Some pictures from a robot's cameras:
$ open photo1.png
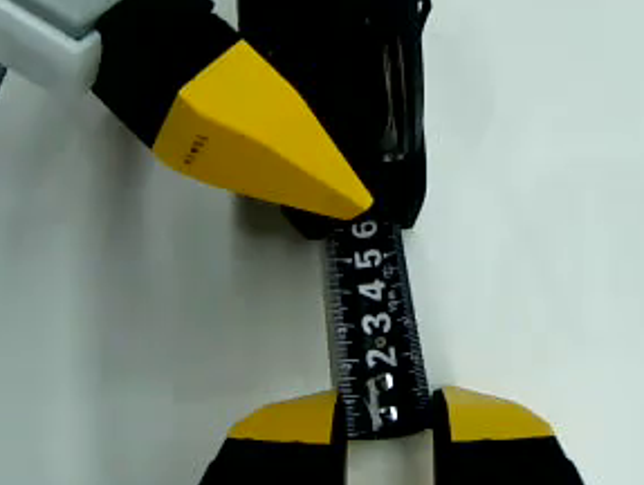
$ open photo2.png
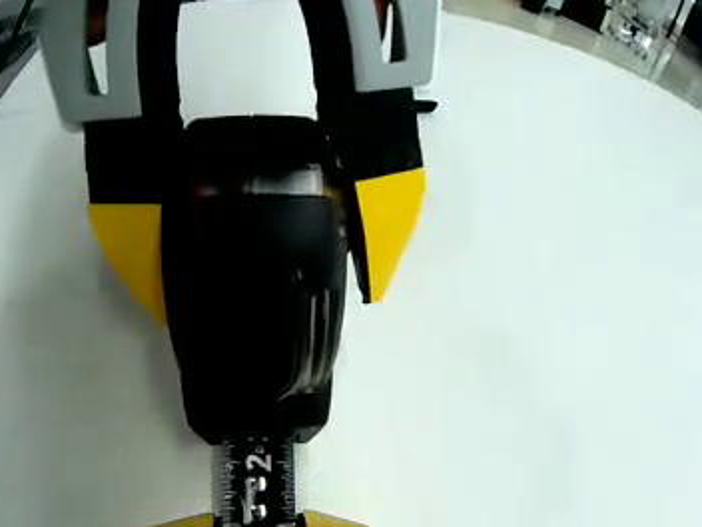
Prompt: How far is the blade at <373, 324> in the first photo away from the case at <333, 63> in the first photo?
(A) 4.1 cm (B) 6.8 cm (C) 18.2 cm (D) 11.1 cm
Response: B

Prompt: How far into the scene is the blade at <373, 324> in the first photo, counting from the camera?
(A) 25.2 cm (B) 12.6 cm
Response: B

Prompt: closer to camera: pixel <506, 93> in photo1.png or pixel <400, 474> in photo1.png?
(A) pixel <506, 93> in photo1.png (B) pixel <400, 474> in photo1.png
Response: B

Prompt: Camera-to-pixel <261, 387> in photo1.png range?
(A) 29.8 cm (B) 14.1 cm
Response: B

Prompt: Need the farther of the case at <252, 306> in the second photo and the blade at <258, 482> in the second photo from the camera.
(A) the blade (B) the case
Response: A

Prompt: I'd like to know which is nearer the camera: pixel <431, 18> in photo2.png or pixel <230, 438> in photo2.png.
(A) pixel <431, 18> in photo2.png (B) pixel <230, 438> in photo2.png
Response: A

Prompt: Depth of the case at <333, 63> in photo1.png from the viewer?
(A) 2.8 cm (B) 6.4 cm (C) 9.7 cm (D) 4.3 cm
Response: C

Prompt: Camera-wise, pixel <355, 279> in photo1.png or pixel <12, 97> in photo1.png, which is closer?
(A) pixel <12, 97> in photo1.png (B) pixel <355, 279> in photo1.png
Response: B

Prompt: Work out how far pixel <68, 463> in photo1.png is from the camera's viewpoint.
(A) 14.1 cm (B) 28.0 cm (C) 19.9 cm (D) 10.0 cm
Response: A

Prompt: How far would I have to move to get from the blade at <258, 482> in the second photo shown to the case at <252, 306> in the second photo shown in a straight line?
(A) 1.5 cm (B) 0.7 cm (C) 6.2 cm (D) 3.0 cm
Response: C

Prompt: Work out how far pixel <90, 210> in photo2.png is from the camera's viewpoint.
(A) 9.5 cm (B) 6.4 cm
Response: A

